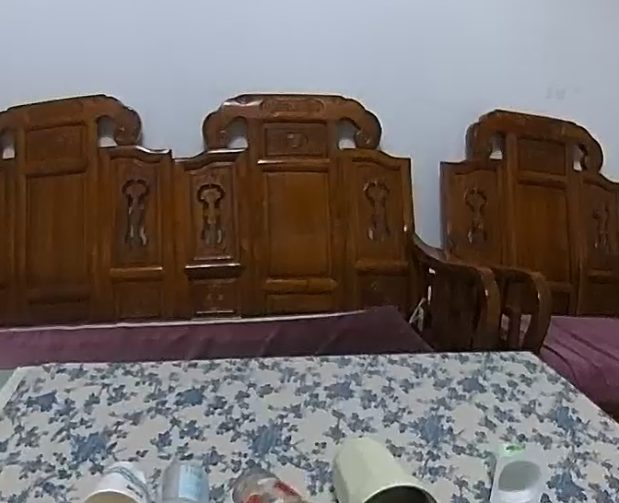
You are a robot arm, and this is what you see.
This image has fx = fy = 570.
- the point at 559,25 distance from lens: 5.8 feet
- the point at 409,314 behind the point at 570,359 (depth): 1.3 feet
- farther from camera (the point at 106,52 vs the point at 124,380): the point at 106,52
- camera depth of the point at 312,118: 5.5 feet
